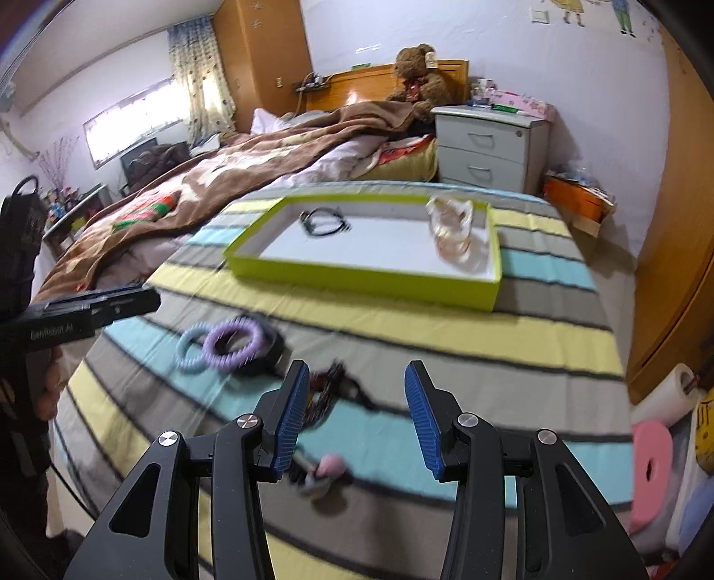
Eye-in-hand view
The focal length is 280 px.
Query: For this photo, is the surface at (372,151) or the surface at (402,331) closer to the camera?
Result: surface at (402,331)
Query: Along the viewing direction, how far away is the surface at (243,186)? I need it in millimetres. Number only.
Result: 702
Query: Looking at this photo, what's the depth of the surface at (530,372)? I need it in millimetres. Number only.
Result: 163
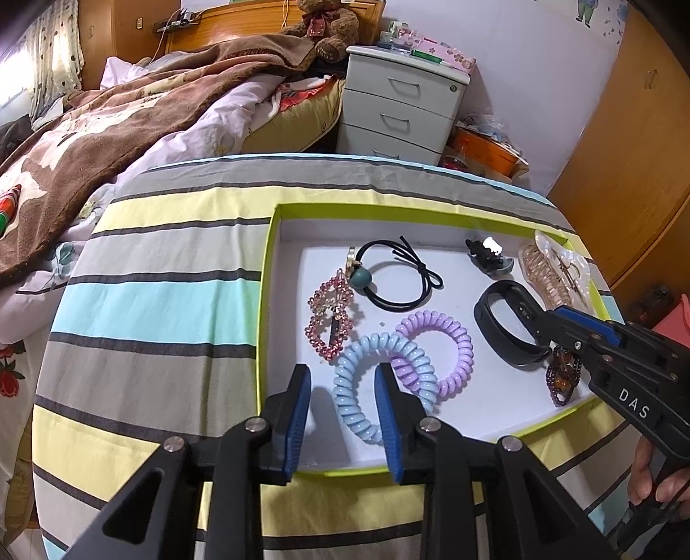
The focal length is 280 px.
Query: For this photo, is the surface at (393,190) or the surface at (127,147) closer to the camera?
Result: surface at (393,190)
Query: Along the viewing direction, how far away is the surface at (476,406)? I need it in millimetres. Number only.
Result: 134
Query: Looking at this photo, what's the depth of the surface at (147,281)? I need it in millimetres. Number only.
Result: 155
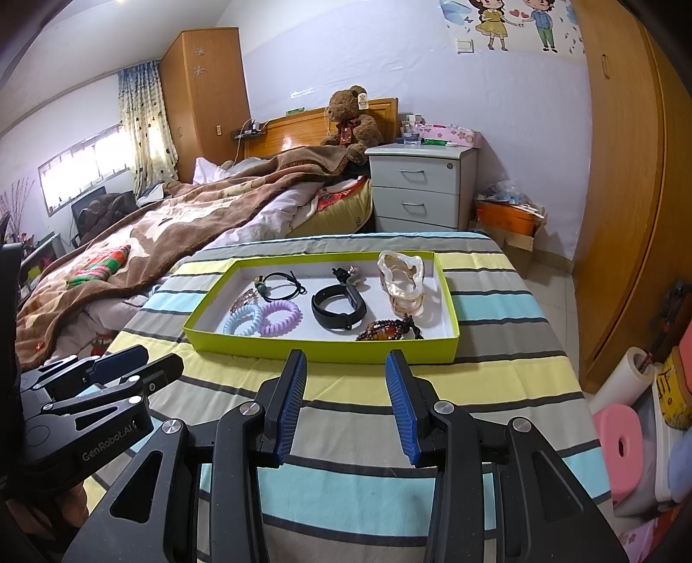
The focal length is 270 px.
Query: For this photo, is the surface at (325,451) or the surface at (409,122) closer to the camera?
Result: surface at (325,451)
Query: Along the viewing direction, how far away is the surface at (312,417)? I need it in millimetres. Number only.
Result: 194
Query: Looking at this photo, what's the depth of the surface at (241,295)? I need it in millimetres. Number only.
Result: 333
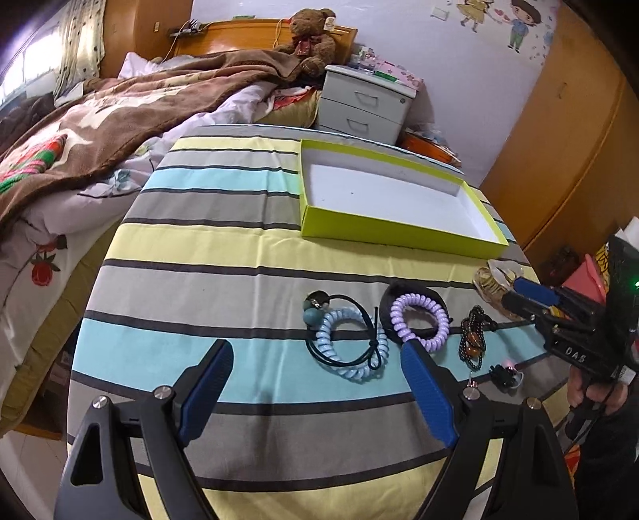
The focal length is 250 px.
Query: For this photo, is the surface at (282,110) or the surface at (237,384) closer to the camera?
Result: surface at (237,384)
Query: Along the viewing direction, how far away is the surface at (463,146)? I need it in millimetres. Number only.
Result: 1140
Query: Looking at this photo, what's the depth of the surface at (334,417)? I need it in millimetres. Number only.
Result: 137
